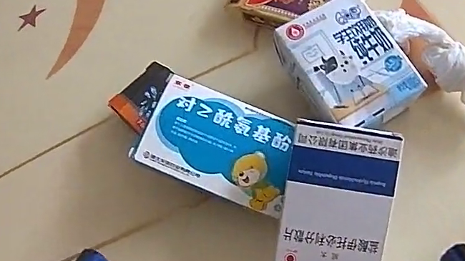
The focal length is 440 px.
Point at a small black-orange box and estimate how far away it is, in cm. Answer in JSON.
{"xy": [139, 98], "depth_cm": 30.9}
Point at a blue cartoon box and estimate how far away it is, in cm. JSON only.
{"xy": [214, 151], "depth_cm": 26.5}
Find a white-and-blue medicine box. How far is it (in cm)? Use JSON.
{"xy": [340, 202], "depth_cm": 23.7}
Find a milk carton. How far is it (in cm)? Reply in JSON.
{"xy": [347, 58], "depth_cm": 27.1}
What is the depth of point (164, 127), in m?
0.265
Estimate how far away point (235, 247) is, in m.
0.280
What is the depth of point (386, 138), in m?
0.236
